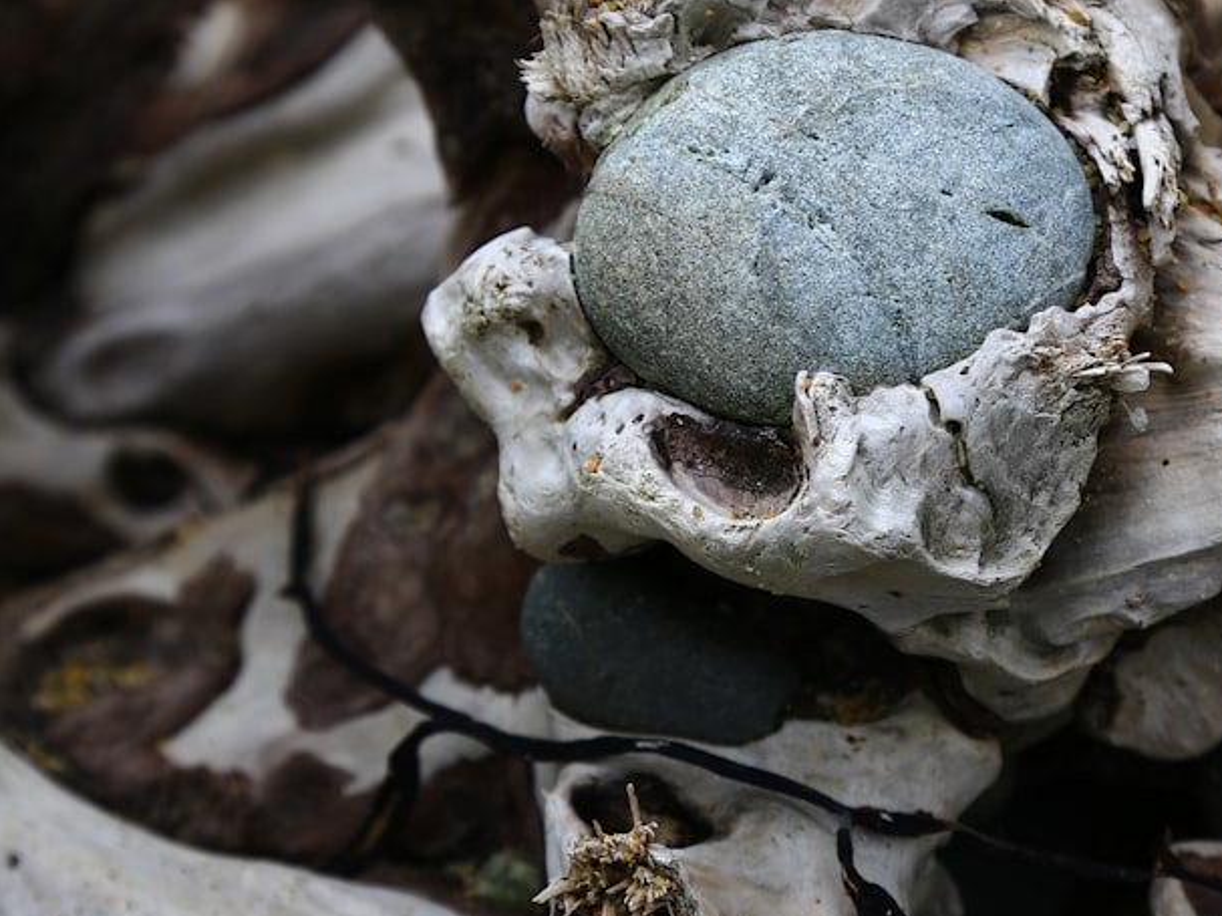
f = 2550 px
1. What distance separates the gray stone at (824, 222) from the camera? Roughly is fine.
0.38 m
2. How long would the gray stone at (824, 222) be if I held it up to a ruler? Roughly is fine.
0.08 m
